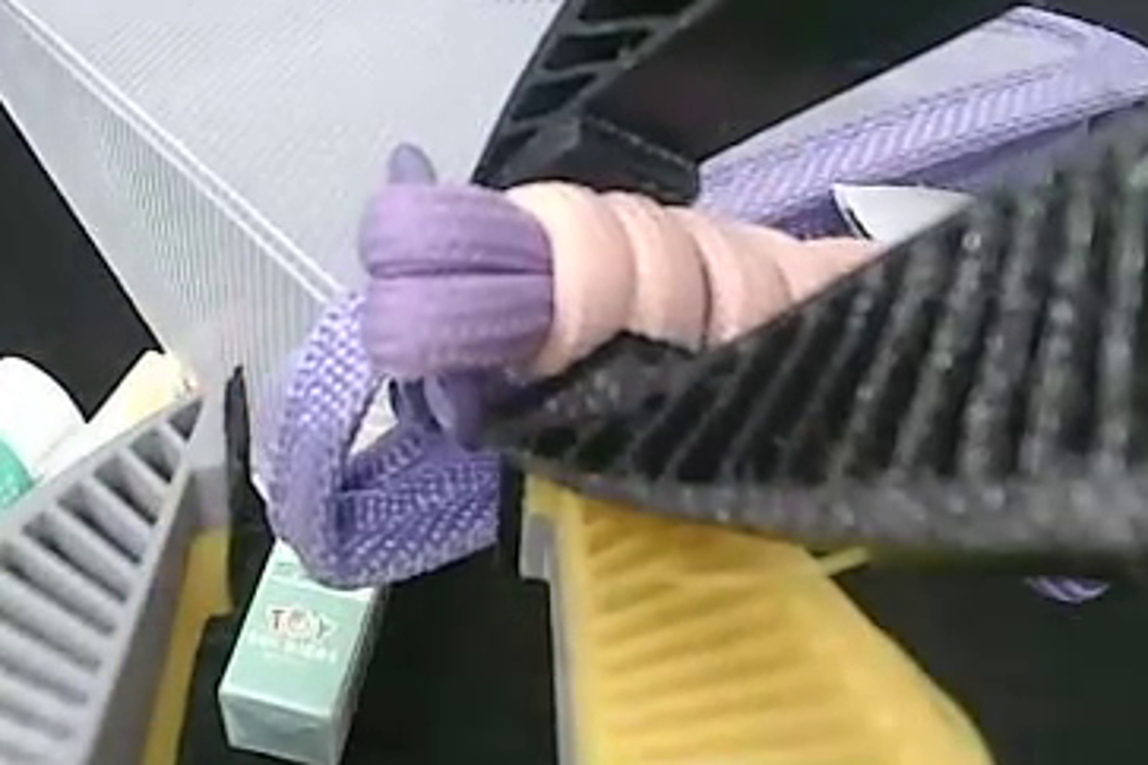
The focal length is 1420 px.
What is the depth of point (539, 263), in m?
0.11
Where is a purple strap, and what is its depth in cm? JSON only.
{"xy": [346, 453], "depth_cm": 13.3}
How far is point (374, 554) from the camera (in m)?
0.14
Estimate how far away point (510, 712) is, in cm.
20.6
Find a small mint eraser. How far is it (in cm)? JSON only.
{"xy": [298, 649], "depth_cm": 19.8}
